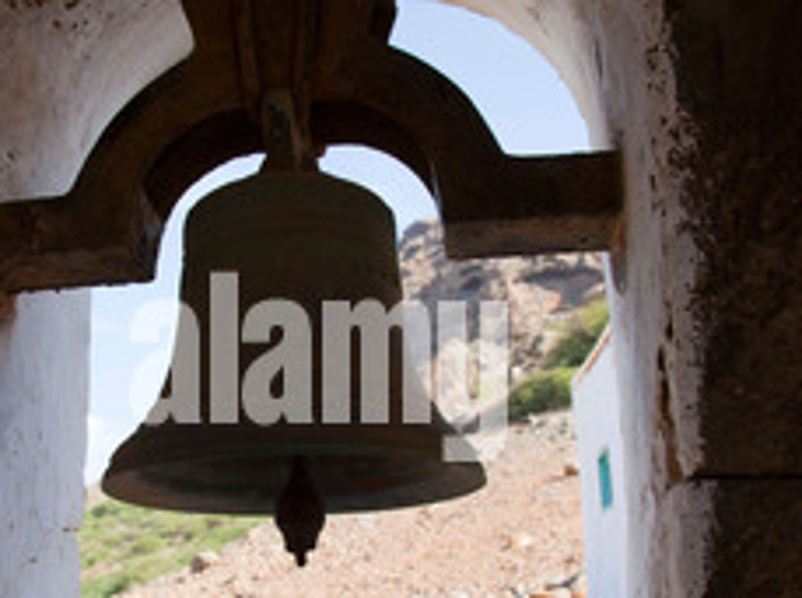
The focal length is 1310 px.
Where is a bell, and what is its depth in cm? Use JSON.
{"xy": [292, 368], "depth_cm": 145.9}
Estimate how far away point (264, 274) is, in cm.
151.4
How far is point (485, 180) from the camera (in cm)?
144.6
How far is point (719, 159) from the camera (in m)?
1.171
